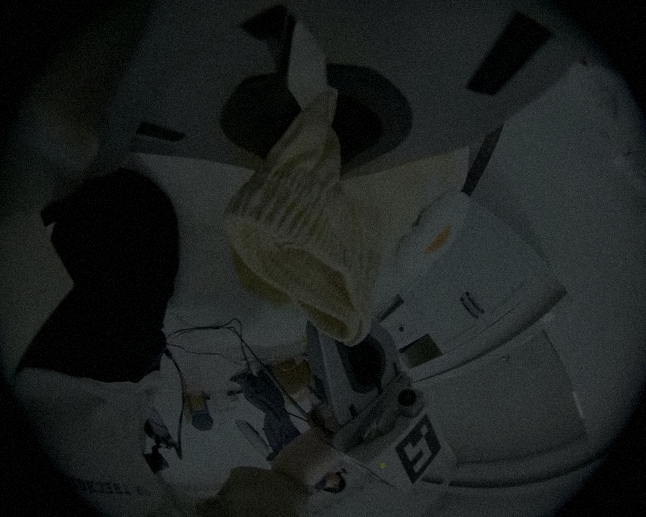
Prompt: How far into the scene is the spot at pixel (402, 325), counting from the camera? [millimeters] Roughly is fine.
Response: approx. 842mm

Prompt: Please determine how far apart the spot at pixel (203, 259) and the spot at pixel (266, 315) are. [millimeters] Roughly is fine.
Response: approx. 231mm

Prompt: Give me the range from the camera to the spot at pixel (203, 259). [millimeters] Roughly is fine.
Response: approx. 194mm

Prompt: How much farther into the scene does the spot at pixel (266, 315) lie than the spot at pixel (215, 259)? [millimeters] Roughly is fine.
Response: approx. 161mm

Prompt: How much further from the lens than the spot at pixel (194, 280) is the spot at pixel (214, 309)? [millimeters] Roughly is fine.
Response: approx. 64mm

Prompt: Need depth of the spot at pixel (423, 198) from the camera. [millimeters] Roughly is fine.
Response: approx. 334mm

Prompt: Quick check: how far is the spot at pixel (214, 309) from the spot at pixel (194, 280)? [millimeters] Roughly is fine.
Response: approx. 97mm

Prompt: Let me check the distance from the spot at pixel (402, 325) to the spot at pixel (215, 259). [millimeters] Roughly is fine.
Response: approx. 1007mm

